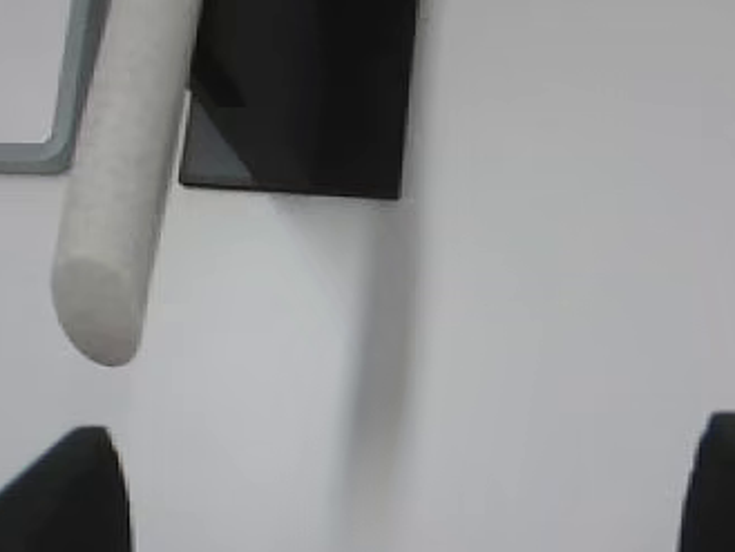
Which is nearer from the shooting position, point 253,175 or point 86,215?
point 86,215

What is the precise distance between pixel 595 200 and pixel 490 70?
2.35 inches

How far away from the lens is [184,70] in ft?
0.811

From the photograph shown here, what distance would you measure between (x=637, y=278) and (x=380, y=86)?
0.363 ft

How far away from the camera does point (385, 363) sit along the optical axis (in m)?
0.361

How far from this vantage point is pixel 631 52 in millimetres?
375

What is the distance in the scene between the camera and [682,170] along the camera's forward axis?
0.361 m

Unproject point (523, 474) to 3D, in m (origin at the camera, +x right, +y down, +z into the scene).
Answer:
(0.050, 0.063, 0.345)

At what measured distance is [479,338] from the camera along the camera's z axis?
14.10 inches

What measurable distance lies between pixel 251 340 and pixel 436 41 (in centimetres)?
12.4

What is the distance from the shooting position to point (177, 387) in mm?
370

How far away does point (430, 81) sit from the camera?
0.383 metres

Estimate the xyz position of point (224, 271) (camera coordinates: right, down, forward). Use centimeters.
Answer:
(-4.9, -0.2, 37.7)

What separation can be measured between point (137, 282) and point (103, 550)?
12.2 cm

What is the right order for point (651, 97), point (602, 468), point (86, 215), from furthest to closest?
point (651, 97)
point (602, 468)
point (86, 215)

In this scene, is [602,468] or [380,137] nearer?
[602,468]

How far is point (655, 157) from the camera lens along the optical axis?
364mm

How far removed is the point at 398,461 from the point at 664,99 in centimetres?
15.1

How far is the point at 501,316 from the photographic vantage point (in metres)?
0.359

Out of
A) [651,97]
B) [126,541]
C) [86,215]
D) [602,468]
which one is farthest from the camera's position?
[651,97]

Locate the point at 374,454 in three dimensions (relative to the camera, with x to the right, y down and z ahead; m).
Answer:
(0.002, 0.058, 0.354)

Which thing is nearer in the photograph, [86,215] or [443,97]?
[86,215]

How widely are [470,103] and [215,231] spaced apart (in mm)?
99
